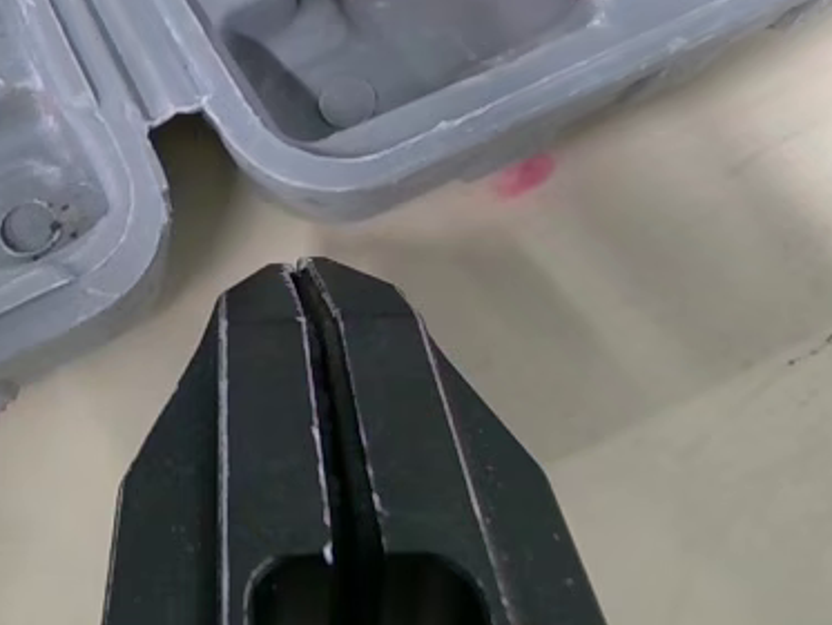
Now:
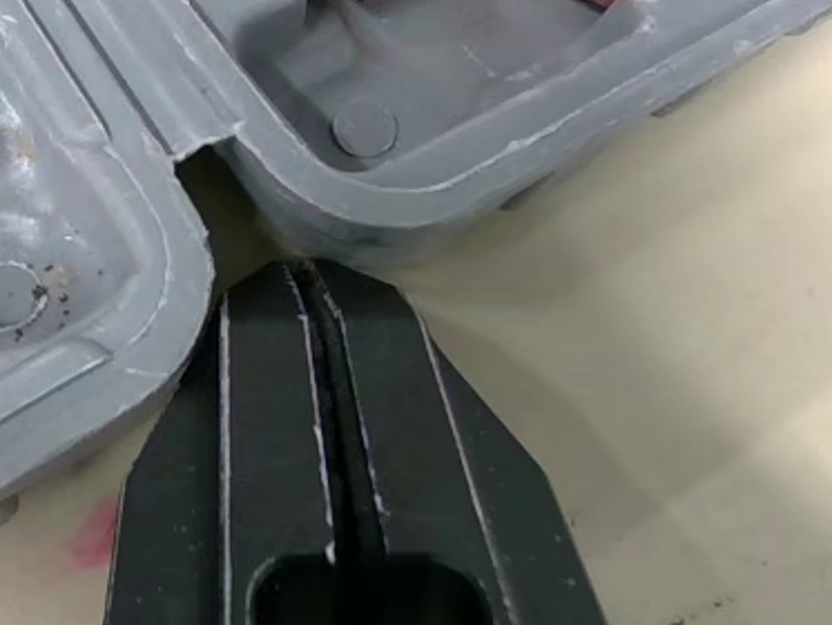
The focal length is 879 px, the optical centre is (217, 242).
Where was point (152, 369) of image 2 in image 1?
[108, 290]
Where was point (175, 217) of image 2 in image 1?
[142, 172]
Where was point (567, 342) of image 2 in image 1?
[497, 300]
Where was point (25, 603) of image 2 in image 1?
[17, 469]
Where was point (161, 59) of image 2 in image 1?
[155, 38]
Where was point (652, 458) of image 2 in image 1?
[558, 407]
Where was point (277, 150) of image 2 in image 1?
[235, 121]
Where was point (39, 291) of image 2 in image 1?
[55, 225]
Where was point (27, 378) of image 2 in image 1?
[11, 291]
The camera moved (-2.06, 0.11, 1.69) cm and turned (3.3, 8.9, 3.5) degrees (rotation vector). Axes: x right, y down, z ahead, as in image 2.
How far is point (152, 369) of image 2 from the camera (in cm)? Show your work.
In image 1: (108, 290)
Lens distortion: small
Without the rotation = (108, 290) rotated by (-3.3, -8.9, -3.5) degrees = (-31, 355)
Disparity in x = -31 - 152 = -183 px
Pixels from centre = -31 - 217 = -248 px
Depth = (focal length * move right - pixels from centre * move ahead) / disparity = (879 * (-2.06) - (-248) * 1.69) / (-183) = (-1810.74 - (-419.12)) / (-183) = -1391.62 / (-183) = 7.6 cm
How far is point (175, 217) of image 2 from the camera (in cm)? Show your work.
In image 1: (142, 172)
Lens distortion: small
Without the rotation = (142, 172) rotated by (-3.3, -8.9, -3.5) degrees = (-1, 231)
Disparity in x = -1 - 175 = -176 px
Pixels from centre = -1 - 217 = -218 px
Depth = (focal length * move right - pixels from centre * move ahead) / disparity = (879 * (-2.06) - (-218) * 1.69) / (-176) = (-1810.74 - (-368.42)) / (-176) = -1442.32 / (-176) = 8.2 cm
